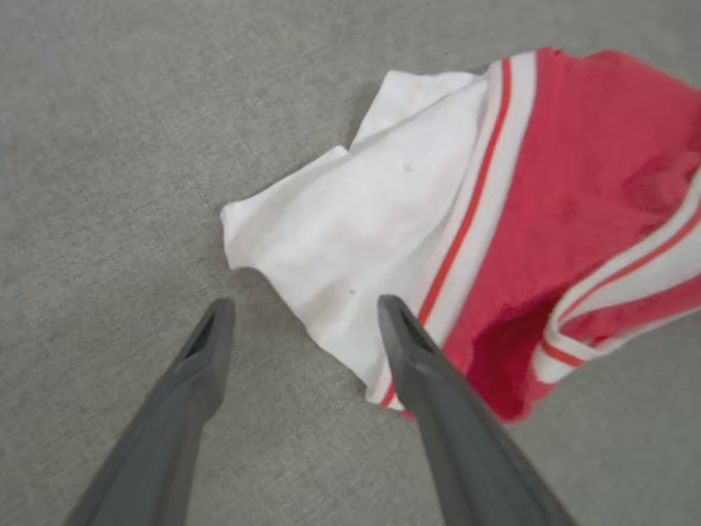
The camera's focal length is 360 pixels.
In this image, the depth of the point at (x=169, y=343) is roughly 13.8 centimetres.
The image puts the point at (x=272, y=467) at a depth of 13.8 centimetres.
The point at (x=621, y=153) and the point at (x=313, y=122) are 13.9 centimetres apart.
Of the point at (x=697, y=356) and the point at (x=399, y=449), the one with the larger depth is the point at (x=697, y=356).
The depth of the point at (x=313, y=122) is 17.3 centimetres.
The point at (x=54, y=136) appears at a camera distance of 14.7 centimetres.
